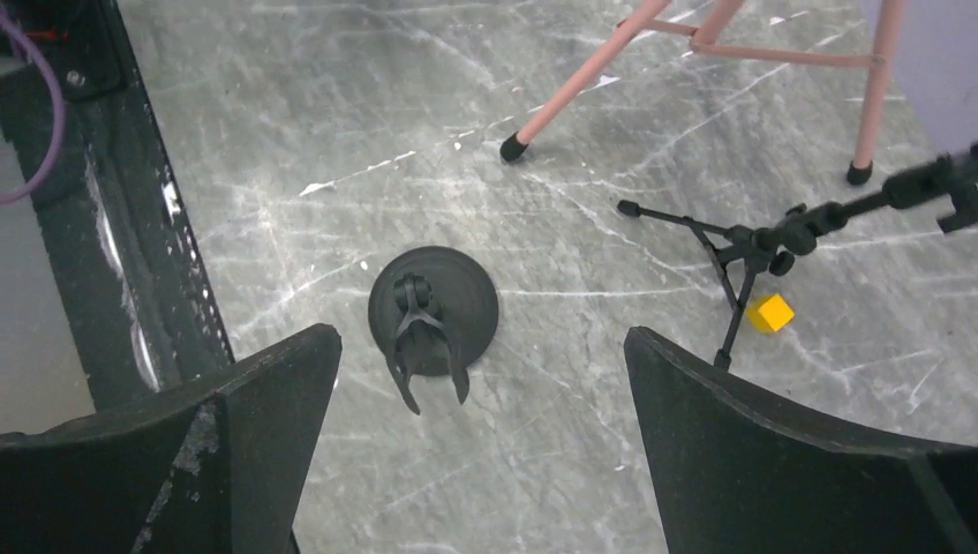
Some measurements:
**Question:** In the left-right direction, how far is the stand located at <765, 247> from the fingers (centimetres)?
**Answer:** 21.0cm to the right

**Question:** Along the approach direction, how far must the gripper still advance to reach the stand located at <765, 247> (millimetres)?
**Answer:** 182mm

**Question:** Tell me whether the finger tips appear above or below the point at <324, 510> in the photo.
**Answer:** above

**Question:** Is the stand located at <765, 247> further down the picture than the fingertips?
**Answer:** no

